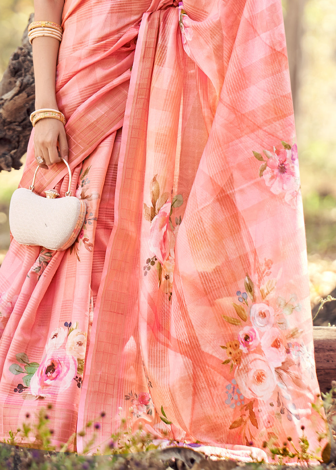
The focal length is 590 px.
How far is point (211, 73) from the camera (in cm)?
123.8
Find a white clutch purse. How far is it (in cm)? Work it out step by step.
Position in the image: (45, 217)
Opposite edges: (9, 214), (83, 221)
Apparent size = √((83 - 9)² + (221 - 214)²) = 74 px
Physical size ≈ 16.0 cm
Distance = focal length · physical size / apparent size = 590 · 16.0 / 74 = 127.6 cm
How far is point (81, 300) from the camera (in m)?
1.236
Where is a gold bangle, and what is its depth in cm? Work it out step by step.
Position in the image: (48, 115)
Opposite edges: (31, 118), (63, 115)
Apparent size = √((63 - 31)² + (118 - 115)²) = 32 px
Physical size ≈ 7.2 cm
Distance = focal length · physical size / apparent size = 590 · 7.2 / 32 = 132.8 cm
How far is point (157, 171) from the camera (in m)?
1.253
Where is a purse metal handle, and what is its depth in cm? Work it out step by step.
Position in the image: (69, 178)
Opposite edges: (32, 180), (72, 176)
Apparent size = √((72 - 32)² + (180 - 176)²) = 40 px
Physical size ≈ 8.9 cm
Distance = focal length · physical size / apparent size = 590 · 8.9 / 40 = 131.3 cm
